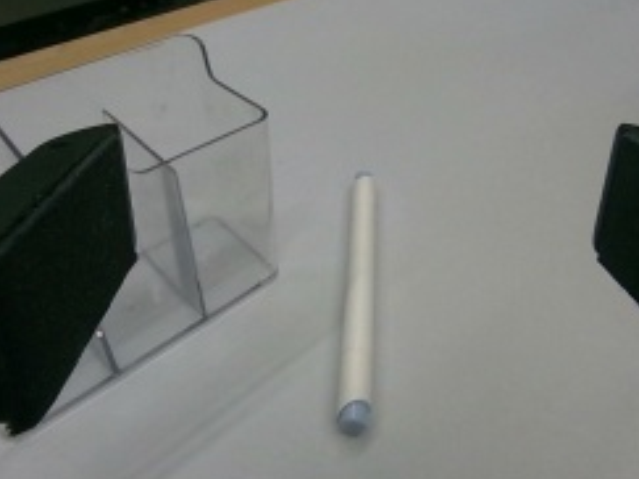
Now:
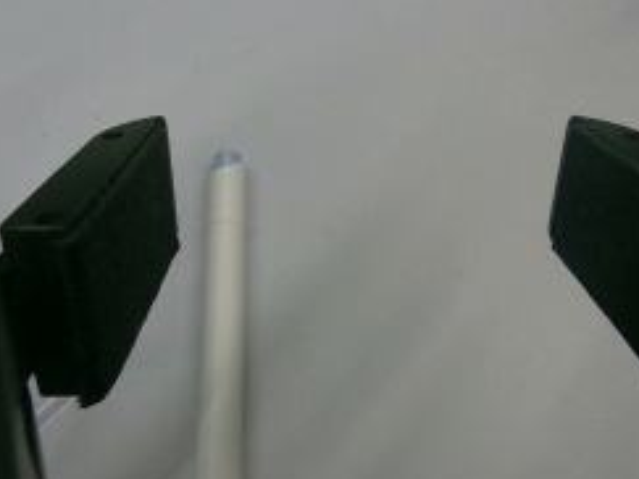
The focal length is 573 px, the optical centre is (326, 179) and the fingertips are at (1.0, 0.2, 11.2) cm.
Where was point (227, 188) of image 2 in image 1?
[364, 194]
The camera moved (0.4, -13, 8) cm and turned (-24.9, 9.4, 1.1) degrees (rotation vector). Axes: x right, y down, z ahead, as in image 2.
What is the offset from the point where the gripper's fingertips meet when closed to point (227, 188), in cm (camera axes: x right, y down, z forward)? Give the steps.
In image 1: (364, 194)
Lens distortion: small
With the camera's turn undone = (364, 194) rotated by (24.9, -9.4, -1.1) degrees = (265, -70)
Disparity in y = -70 - 188 = -258 px
Pixels from centre = -70 - 179 = -249 px
Depth = (focal length · move down - pixels from centre · move ahead) / disparity = (573 · (-13) - (-249) · 8) / (-258) = (-7449 - (-1992)) / (-258) = -5457 / (-258) = 21.2 cm
Right of the camera = (x - centre x) · depth / focal length = (227 - 326) · 21.2 / 573 = -3.7 cm
Down from the camera = (y - centre y) · depth / focal length = (188 - 179) · 21.2 / 573 = 0.3 cm
Offset = (right, down, depth) - fingertips = (-3.7, 0.3, 21.2) - (1.0, 0.2, 11.2) = (-4.7, 0.1, 10.0) cm
If I closed now, would that point be between the fingertips? no
